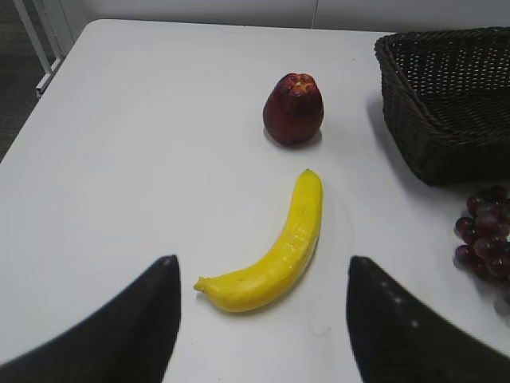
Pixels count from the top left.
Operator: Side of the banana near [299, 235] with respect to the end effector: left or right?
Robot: Right.
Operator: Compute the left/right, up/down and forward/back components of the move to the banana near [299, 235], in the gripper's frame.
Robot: Right 3.7 centimeters, then down 10.7 centimeters, then forward 22.6 centimeters.
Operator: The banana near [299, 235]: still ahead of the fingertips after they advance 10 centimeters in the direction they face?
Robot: Yes.
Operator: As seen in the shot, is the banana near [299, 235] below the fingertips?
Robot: No.
